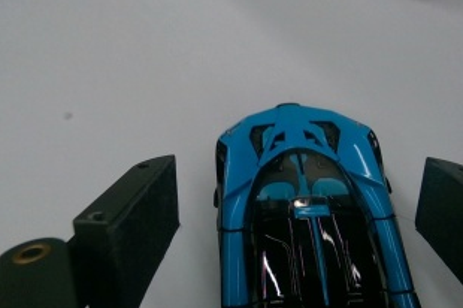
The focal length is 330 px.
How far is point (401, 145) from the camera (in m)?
0.16
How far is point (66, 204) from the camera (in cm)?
14.5
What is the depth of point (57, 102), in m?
0.18
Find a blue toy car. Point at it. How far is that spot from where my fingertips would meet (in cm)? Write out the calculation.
Where the fingertips would meet: pixel (291, 168), depth ≈ 11.2 cm
Blue toy car: pixel (315, 266), depth ≈ 10.0 cm
Forward = object depth - fingertip depth = 10.0 - 11.2 = -1.2 cm
Right of the fingertips ≈ 0.7 cm
Down from the fingertips ≈ 3.0 cm
Distance = √(forward² + right² + down²) = √((-1.2)² + 0.7² + 3.0²) = 3.3 cm
